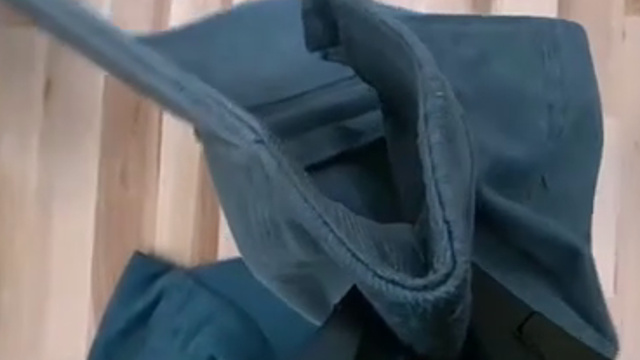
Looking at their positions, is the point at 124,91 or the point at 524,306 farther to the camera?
the point at 124,91

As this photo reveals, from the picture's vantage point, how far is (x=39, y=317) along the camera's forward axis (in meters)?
0.409

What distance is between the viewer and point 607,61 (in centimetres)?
35.8

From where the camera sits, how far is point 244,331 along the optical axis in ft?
1.135

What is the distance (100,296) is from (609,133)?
363 millimetres

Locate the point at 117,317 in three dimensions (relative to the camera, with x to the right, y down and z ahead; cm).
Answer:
(-13.1, 9.0, 38.3)

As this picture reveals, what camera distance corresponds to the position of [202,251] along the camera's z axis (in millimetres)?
394

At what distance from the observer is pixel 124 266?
402 mm

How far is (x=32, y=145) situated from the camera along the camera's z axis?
413 millimetres

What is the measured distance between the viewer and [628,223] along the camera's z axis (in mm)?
354

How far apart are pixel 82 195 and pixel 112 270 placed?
5.6 centimetres

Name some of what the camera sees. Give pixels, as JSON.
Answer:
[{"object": "grey cap", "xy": [388, 183]}]

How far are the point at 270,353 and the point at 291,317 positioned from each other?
0.99 inches

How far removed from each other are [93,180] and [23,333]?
11.6 centimetres

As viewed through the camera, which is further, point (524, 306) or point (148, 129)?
point (148, 129)

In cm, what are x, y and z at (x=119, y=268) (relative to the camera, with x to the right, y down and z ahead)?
(-13.7, 6.1, 40.2)

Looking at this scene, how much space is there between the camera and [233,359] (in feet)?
1.100
